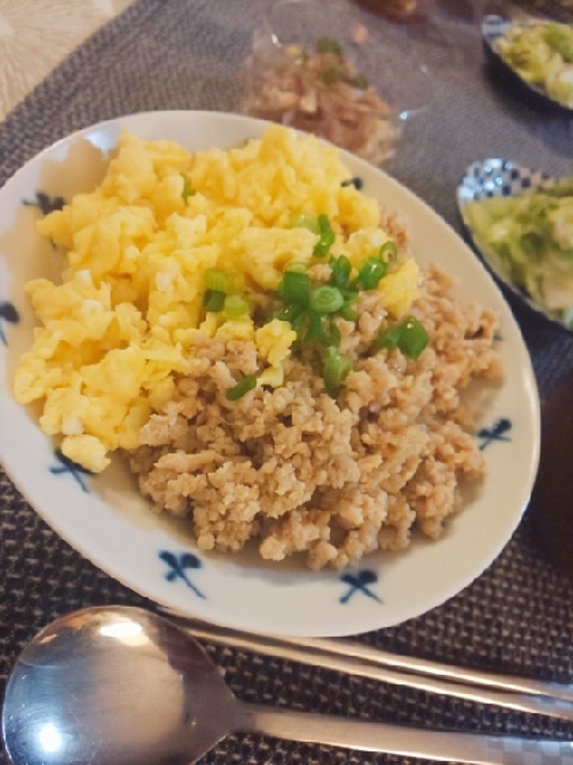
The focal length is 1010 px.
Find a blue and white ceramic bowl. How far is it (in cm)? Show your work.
Pixel: (501, 186)
Edges: (490, 159), (535, 312)
Apparent size = √((535 − 490)² + (312 − 159)²) = 159 px
True size ≈ 7.9 cm
Depth = focal length × true size ÷ apparent size = 1010 × 7.9 ÷ 159 = 50.2 cm
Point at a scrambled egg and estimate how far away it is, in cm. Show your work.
Pixel: (165, 276)
Edges: (18, 399), (337, 153)
Apparent size = √((337 − 18)² + (399 − 153)²) = 403 px
True size ≈ 14.2 cm
Depth = focal length × true size ÷ apparent size = 1010 × 14.2 ÷ 403 = 35.6 cm
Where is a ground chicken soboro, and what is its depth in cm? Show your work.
Pixel: (325, 440)
Edges: (148, 495), (500, 372)
Apparent size = √((500 − 148)² + (495 − 372)²) = 373 px
True size ≈ 12.6 cm
Depth = focal length × true size ÷ apparent size = 1010 × 12.6 ÷ 373 = 34.1 cm
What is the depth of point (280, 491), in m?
0.324
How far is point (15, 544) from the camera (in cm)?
33.7
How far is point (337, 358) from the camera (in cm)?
34.9
